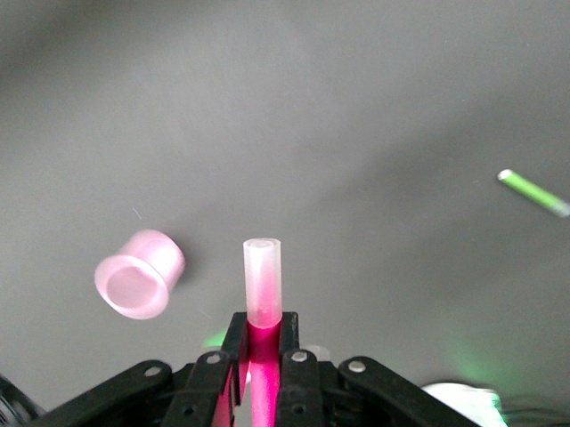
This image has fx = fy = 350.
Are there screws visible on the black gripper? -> Yes, there are.
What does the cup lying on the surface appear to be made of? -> It appears to be made of plastic.
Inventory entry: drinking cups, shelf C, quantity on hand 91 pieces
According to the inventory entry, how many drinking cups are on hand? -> The entry lists 91 pieces on hand.
nearer the camera? point (316, 83) or the pink marker @ (264, 357) -> That would be the pink marker @ (264, 357).
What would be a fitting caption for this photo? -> A black gripper holds a bright pink tube above a grey surface, with a pink cup and a green stick nearby.
